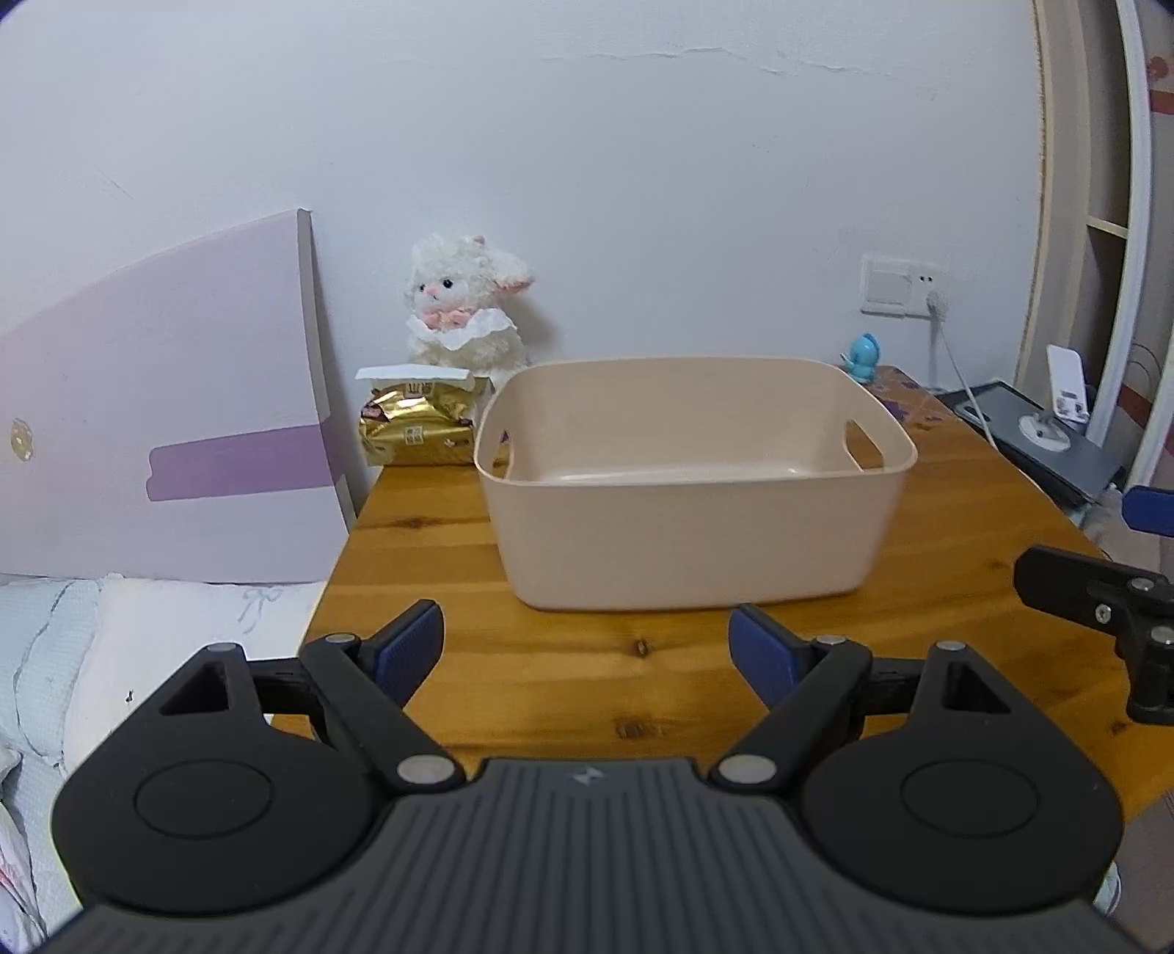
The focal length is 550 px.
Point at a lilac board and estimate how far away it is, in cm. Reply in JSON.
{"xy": [165, 395], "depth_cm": 63.8}
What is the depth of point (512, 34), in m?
0.517
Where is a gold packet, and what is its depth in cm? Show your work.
Pixel: (409, 422)
Edge pixels: (423, 380), (424, 464)
Apparent size = √((424 − 423)² + (464 − 380)²) = 84 px
Actual size ≈ 9.2 cm
Depth = focal length × actual size ÷ apparent size = 550 × 9.2 ÷ 84 = 60.2 cm
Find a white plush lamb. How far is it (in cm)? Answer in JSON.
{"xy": [458, 326], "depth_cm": 60.9}
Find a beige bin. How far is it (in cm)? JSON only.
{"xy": [621, 525], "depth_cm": 32.1}
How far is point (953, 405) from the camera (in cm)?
73.1
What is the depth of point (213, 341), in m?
0.621
